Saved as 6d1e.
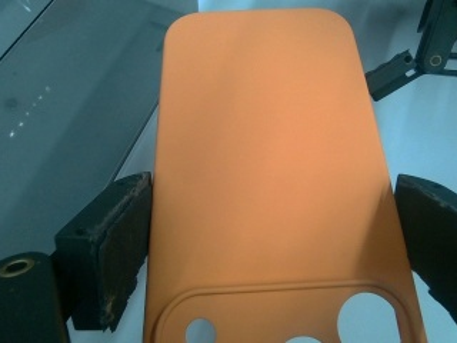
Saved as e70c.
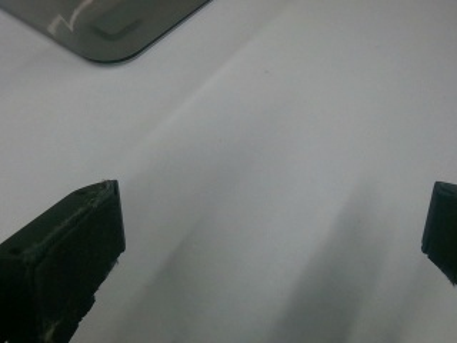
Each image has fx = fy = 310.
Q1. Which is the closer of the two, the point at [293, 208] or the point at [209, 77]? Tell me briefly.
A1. Should be the point at [293, 208].

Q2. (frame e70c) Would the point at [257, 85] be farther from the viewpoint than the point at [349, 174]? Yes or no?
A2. Yes

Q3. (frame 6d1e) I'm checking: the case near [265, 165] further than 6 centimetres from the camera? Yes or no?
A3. Yes

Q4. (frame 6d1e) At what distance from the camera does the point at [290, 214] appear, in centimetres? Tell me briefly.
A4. About 8.1 centimetres from the camera.

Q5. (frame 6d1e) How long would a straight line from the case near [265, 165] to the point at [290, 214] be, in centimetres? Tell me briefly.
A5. Roughly 1.6 centimetres.

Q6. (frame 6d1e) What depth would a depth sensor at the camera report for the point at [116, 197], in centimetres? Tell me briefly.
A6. Depth: 7.5 centimetres.

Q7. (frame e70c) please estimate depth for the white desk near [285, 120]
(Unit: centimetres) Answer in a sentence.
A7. It's 15.2 centimetres away.

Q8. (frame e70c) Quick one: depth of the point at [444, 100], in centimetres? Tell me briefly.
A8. 16.0 centimetres or so.

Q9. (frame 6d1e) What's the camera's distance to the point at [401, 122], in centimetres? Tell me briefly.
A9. 19.6 centimetres from the camera.

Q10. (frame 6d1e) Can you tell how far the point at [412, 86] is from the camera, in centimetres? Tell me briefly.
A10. 20.7 centimetres, roughly.

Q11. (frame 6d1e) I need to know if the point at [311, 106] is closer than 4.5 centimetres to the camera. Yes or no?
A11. No

